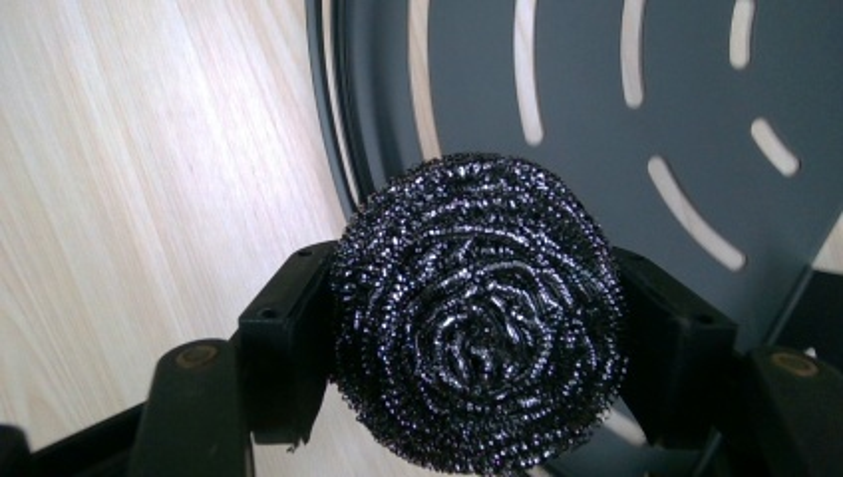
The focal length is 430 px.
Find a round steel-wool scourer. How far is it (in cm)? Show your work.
Position in the image: (482, 362)
Opposite edges: (341, 317), (623, 310)
Apparent size = √((623 - 341)² + (317 - 310)²) = 282 px
Physical size ≈ 5.0 cm
Distance from the camera = focal length · physical size / apparent size = 430 · 5.0 / 282 = 7.6 cm
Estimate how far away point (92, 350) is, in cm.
18.3
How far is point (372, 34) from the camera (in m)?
0.163
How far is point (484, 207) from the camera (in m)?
0.074
